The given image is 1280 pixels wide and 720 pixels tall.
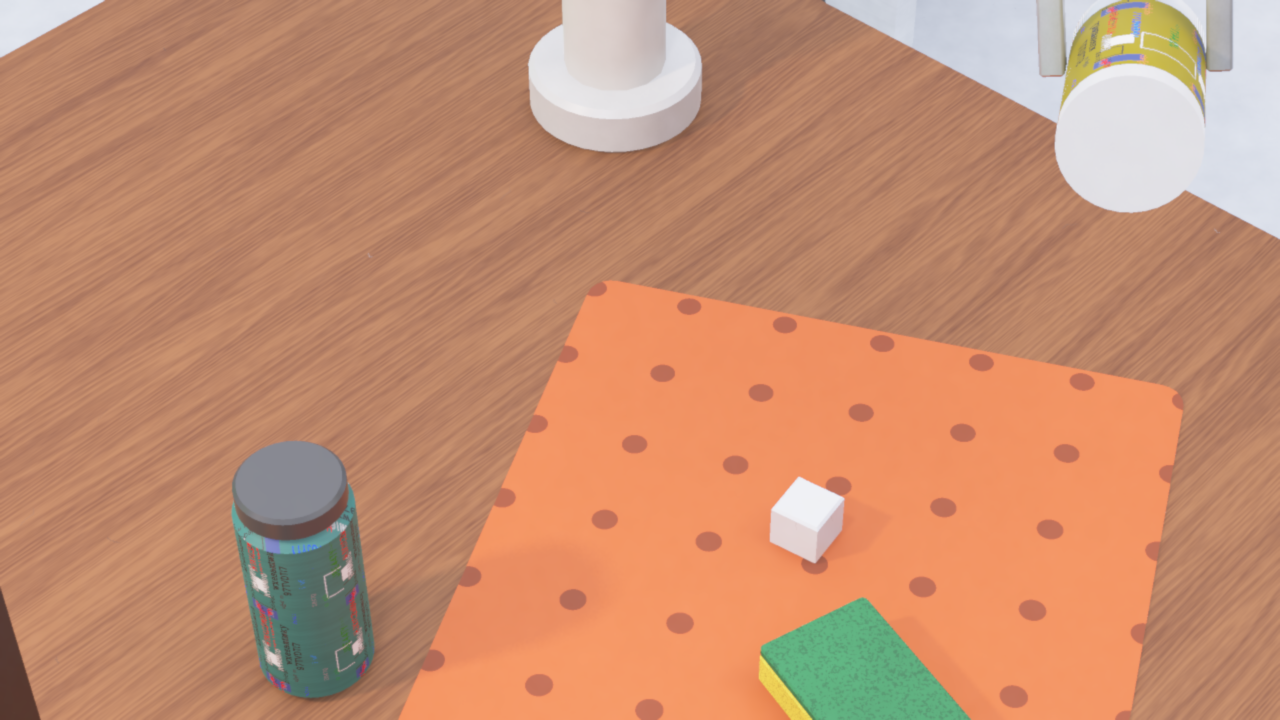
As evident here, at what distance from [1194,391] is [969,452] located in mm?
145

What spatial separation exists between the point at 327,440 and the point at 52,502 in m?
0.157

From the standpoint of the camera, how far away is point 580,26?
4.915 ft

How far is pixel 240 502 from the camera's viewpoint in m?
1.133

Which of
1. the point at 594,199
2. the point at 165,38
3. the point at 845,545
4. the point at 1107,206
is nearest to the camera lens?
the point at 1107,206

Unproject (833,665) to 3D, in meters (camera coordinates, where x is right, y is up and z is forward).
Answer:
(0.098, -0.155, 1.200)

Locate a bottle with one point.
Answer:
(1133, 104)

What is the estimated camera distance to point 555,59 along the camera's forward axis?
1.550m

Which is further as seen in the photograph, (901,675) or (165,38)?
(165,38)

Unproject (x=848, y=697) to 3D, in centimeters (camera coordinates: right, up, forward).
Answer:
(10.5, -17.0, 118.6)

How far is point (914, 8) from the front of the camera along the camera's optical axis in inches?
112.14

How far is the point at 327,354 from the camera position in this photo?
1.404 meters

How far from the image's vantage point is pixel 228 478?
1.333 m

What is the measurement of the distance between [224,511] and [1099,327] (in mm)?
527

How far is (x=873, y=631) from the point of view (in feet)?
3.989

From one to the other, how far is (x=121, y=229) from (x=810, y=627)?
54.0cm

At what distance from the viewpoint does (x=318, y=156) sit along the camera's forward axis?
1.535 metres

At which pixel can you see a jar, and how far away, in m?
[303,568], 1.145 m

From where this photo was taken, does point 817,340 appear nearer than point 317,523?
No
